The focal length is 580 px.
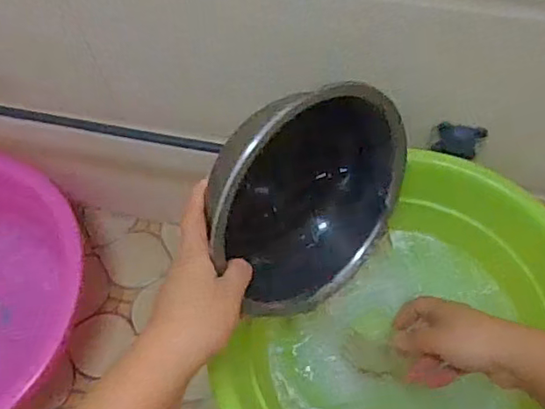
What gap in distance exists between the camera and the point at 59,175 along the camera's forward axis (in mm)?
948

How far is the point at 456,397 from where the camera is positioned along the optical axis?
0.57 metres

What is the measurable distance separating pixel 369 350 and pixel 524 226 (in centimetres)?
19.7

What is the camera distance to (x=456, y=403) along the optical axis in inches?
22.21

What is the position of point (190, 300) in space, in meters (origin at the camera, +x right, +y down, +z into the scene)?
(-0.058, 0.068, 0.411)

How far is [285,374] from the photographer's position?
22.70 inches

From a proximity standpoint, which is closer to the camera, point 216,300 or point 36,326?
point 216,300

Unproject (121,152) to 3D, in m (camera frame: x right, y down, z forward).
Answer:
(-0.249, -0.086, 0.952)

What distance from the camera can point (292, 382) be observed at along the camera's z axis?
575 millimetres

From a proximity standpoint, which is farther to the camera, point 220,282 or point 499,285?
point 499,285

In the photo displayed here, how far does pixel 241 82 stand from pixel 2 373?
55.8 cm

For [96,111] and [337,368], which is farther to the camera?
[96,111]

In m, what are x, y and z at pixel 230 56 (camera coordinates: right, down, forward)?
(-0.044, -0.156, 0.609)

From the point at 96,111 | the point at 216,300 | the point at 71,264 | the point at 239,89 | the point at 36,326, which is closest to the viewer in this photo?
the point at 216,300

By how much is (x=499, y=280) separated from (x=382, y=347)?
138 mm

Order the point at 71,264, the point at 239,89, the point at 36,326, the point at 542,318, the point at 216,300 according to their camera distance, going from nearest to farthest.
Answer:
the point at 216,300, the point at 542,318, the point at 239,89, the point at 71,264, the point at 36,326

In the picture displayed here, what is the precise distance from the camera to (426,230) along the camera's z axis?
0.62m

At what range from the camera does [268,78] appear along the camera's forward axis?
61.7 cm

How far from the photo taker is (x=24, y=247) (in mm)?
942

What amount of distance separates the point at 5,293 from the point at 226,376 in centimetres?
58.8

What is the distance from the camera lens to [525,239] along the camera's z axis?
552 mm

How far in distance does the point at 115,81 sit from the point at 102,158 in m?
0.31

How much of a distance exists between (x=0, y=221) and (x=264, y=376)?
0.59 m
